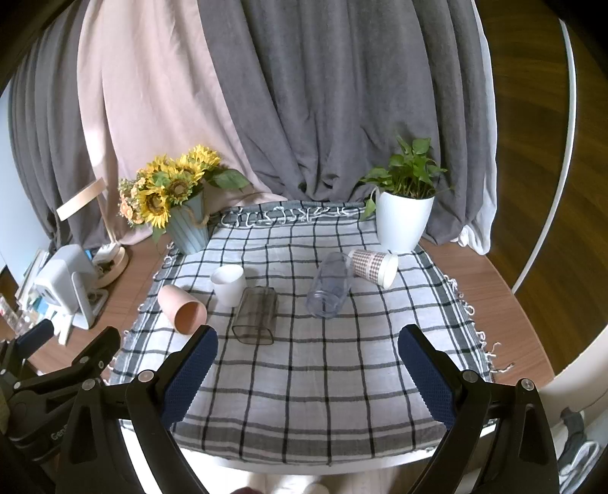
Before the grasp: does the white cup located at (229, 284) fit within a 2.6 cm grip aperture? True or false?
false
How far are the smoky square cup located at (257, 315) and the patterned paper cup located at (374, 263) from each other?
approx. 24.1 cm
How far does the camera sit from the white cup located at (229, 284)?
approx. 40.6 cm
